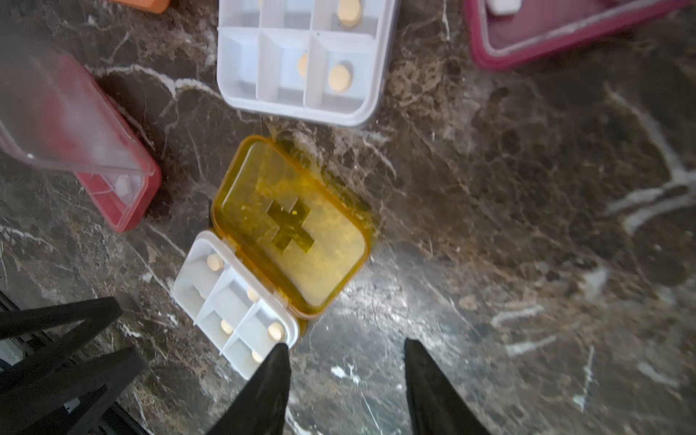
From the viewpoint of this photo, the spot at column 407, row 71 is 119 mm away.
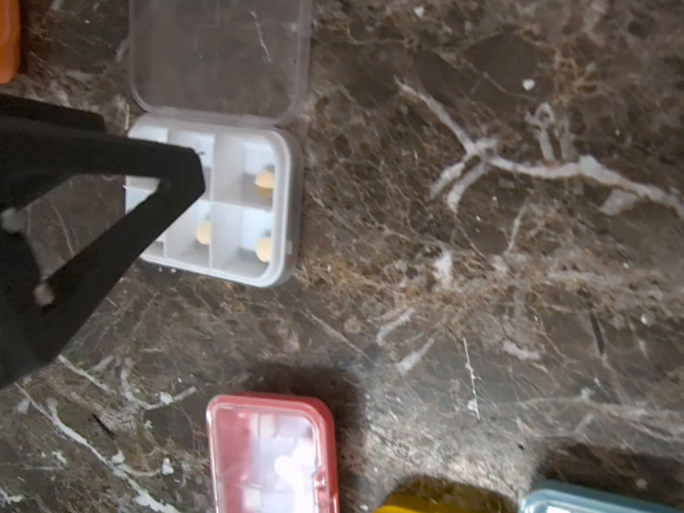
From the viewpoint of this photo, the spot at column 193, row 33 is 253 mm away.
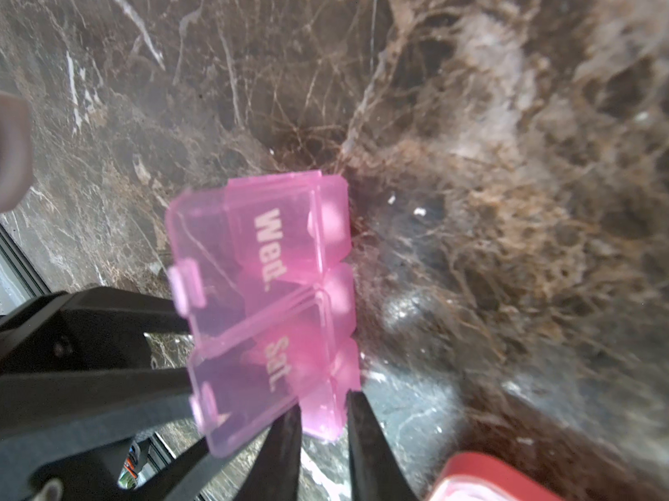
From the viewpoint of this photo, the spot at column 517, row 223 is 75 mm away.
